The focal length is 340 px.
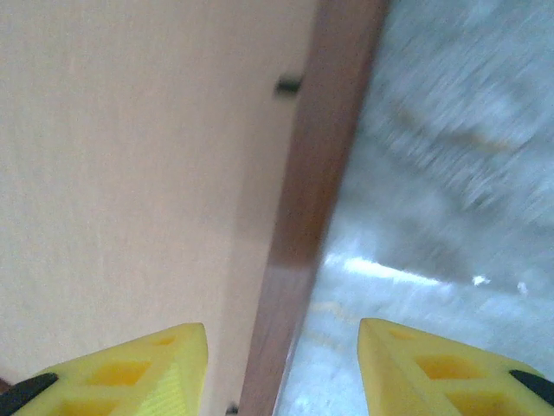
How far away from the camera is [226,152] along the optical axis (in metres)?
0.117

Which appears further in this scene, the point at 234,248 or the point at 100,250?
the point at 100,250

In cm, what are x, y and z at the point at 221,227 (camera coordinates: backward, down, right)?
(-12.9, 0.7, -2.2)

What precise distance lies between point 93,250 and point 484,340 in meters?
0.162

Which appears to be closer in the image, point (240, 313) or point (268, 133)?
point (268, 133)

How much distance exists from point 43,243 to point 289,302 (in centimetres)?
13.7

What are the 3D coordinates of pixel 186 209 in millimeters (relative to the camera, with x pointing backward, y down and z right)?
(-132, 0, -36)

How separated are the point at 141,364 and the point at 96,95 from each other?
4.06 inches

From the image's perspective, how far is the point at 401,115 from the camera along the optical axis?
0.094 m

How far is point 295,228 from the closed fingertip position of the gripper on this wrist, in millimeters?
32

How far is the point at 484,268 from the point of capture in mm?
100

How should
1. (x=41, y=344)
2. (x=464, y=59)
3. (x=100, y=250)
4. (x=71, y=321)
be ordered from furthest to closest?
(x=41, y=344) → (x=71, y=321) → (x=100, y=250) → (x=464, y=59)

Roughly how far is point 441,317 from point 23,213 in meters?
0.196

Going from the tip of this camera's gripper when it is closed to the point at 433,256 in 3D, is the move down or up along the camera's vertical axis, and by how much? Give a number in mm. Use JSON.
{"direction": "up", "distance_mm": 20}

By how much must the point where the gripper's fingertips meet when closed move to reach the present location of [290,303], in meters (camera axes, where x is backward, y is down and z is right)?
(-0.023, -0.003, 0.003)

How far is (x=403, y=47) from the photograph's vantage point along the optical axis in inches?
3.47

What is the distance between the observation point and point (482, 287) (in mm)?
102

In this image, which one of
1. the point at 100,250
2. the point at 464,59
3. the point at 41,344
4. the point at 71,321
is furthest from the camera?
the point at 41,344

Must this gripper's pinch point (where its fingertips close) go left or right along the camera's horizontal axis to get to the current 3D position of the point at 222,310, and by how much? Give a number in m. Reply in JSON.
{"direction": "left", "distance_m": 0.025}

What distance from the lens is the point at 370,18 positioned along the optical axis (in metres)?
0.082

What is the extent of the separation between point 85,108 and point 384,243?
4.87 inches

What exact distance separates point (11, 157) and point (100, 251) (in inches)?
2.46

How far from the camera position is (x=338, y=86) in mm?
88

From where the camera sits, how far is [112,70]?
121 mm

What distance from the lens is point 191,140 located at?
0.121 metres

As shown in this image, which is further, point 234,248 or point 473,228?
point 234,248

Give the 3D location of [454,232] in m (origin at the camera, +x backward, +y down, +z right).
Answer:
(-0.100, 0.007, 0.052)
